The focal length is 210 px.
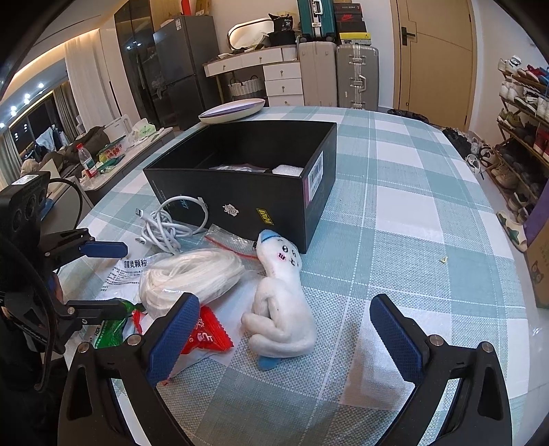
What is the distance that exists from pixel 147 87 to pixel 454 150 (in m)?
3.178

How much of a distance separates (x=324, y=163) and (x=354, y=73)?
5.616 ft

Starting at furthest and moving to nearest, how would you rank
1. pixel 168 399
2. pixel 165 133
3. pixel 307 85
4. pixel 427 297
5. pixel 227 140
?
pixel 307 85
pixel 165 133
pixel 227 140
pixel 427 297
pixel 168 399

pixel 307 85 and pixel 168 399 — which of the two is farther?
pixel 307 85

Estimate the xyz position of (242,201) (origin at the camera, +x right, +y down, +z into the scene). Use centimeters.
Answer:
(-3.3, -2.7, 15.8)

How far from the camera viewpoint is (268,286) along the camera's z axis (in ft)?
0.404

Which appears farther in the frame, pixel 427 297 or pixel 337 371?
pixel 427 297

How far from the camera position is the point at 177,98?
1.789 meters

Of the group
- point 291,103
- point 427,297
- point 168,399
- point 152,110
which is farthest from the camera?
point 152,110

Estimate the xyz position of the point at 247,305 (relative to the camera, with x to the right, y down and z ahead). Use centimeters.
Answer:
(-2.8, 5.1, 15.0)

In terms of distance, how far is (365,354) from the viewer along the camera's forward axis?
0.381 ft

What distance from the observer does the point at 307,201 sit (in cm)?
14.5

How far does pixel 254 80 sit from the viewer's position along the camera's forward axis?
159.0 centimetres

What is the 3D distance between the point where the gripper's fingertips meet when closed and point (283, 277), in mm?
12

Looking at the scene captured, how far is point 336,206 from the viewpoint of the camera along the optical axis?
21.4 centimetres

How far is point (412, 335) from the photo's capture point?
6.9 cm

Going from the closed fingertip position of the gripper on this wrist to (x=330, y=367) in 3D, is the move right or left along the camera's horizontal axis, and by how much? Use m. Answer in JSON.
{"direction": "right", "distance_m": 0.028}

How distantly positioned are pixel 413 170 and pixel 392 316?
0.252m

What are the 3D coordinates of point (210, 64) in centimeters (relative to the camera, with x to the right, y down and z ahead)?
(-73.3, -171.2, 145.4)

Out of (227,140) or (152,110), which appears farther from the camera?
(152,110)

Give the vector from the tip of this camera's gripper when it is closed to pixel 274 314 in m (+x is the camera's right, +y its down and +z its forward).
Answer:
(-0.007, 0.007, -0.016)

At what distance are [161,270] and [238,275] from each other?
5.7 cm

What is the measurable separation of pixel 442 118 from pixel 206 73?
2535 millimetres

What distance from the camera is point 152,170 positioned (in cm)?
17.2

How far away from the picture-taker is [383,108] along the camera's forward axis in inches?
68.20

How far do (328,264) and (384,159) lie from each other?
0.211 m

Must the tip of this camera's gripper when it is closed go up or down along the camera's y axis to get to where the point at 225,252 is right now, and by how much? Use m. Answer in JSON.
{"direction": "up", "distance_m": 0.025}
